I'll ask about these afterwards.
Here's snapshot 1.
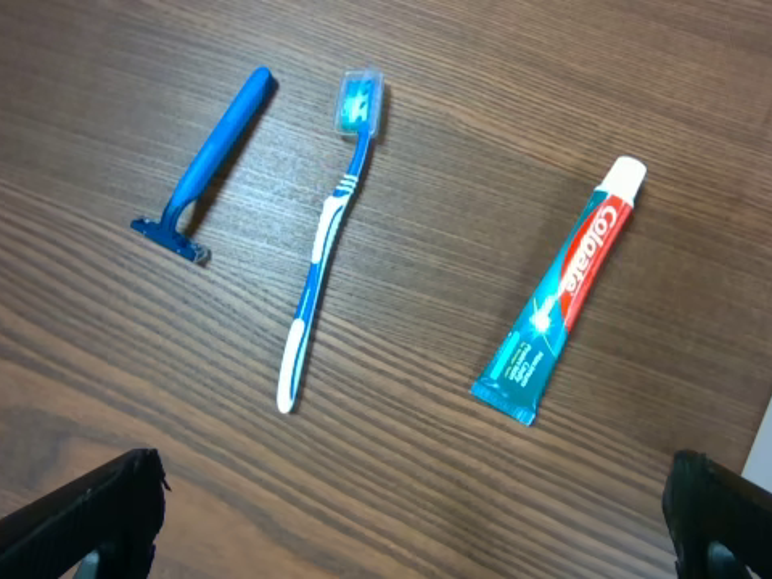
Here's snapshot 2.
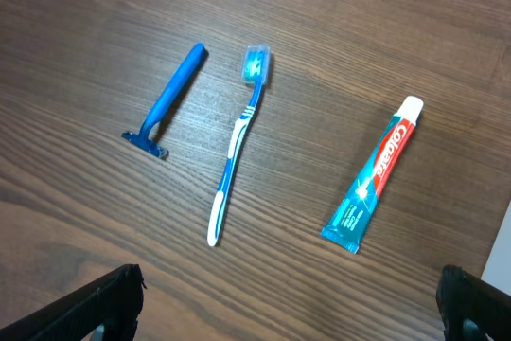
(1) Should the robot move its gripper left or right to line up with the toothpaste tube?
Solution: right
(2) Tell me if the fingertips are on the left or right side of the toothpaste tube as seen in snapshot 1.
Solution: left
